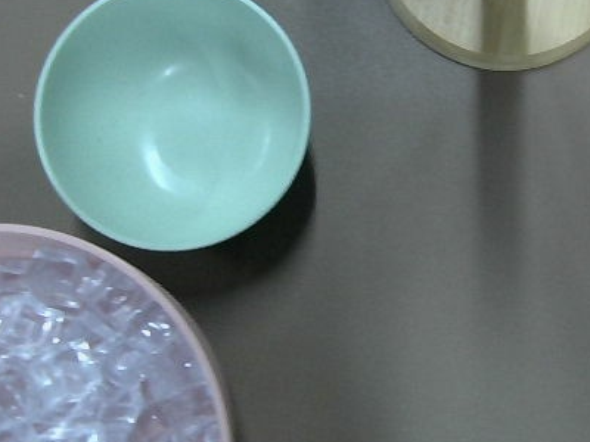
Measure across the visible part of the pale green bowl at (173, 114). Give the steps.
True size ≈ 13.4 cm
Edge pixels: (34, 114), (309, 114)
Size in pixels = 309 − 34 = 275 px
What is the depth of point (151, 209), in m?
0.366
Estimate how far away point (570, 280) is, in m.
0.377
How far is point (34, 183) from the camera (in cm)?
38.9
